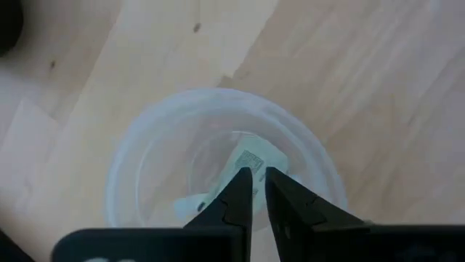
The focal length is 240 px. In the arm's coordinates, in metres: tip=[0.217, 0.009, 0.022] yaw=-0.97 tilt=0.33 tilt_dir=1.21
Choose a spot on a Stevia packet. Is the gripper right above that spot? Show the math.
Stevia packet: at (250, 157)
Going straight down, the gripper lands at: (261, 161)
Offset right in the picture ≈ -0.007 m
Offset up in the picture ≈ 0.002 m
Picture right, in the arm's axes = (cos(yaw), sin(yaw)) = (cos(-0.97), sin(-0.97)) = (0.565, -0.825)
Picture up, in the arm's axes = (-sin(yaw), cos(yaw)) = (0.825, 0.565)
Move = offset right × picture right + offset up × picture up = -0.007 × (0.565, -0.825) + 0.002 × (0.825, 0.565) = (-0.002, 0.007) m
New position = tip + move = (0.217, 0.009) + (-0.002, 0.007) = (0.215, 0.016) m
Distance to move = √((-0.002)² + 0.007²) = 0.007 m
Lined up (within 0.02 m)? 0.007 < 0.02, so yes
